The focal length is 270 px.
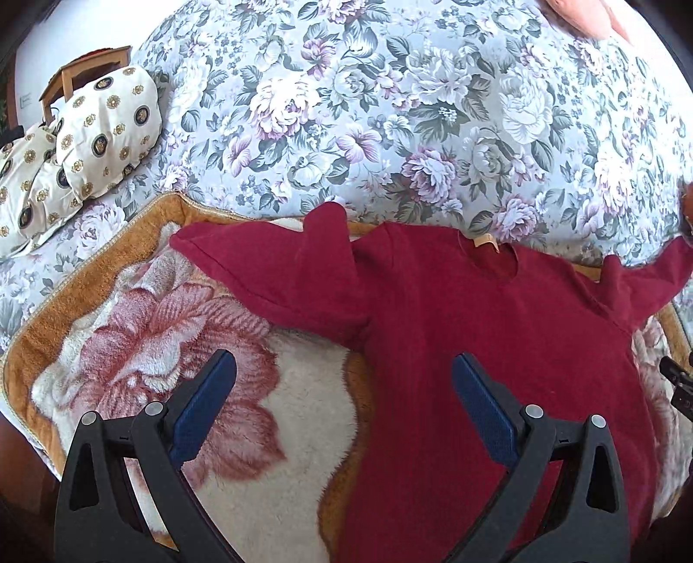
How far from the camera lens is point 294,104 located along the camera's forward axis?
0.347 metres

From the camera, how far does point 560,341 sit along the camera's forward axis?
21.1cm

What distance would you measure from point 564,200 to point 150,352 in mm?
585

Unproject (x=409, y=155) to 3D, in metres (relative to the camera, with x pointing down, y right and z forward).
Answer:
(-0.182, 0.094, 0.339)

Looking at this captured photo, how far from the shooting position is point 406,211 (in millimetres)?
378

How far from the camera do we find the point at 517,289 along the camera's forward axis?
279 mm

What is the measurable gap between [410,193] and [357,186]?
0.079 metres

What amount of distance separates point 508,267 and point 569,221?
16.8 cm

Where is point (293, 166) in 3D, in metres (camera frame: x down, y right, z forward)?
(-0.179, -0.077, 0.376)

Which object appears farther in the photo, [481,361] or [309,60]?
[309,60]

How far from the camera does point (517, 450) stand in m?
0.054

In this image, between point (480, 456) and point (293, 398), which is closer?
point (480, 456)

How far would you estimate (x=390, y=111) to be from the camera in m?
0.327

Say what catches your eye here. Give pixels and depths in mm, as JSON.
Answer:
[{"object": "tan label", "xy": [484, 240], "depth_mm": 344}, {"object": "floral bedcover", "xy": [390, 108], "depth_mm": 326}, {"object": "fleece blanket", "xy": [143, 347], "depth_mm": 215}]

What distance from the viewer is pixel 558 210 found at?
12.33 inches

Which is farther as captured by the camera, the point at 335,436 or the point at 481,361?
the point at 481,361

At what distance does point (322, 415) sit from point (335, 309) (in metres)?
0.088

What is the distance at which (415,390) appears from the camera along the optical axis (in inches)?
7.44
